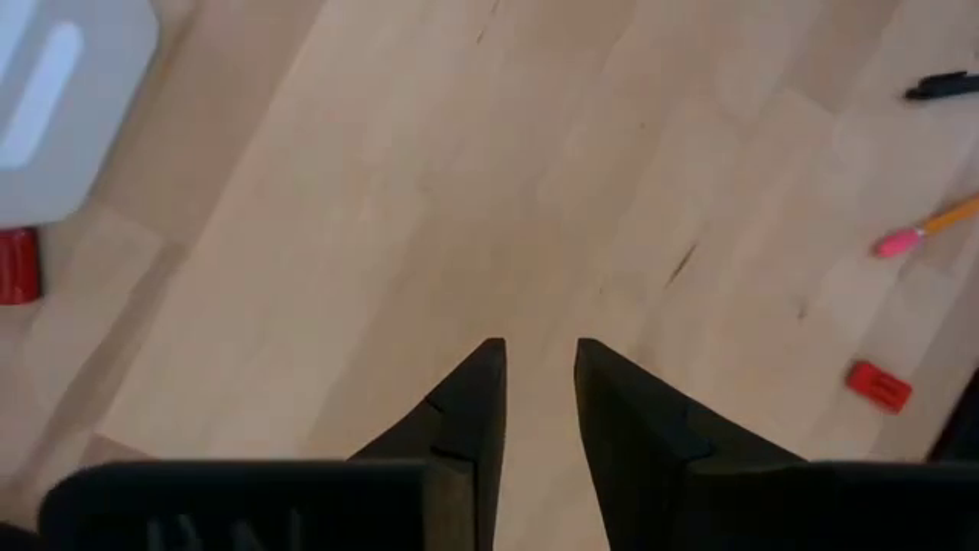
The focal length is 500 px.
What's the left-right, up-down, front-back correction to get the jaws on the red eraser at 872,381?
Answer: 235 mm to the right; 115 mm down; 181 mm forward.
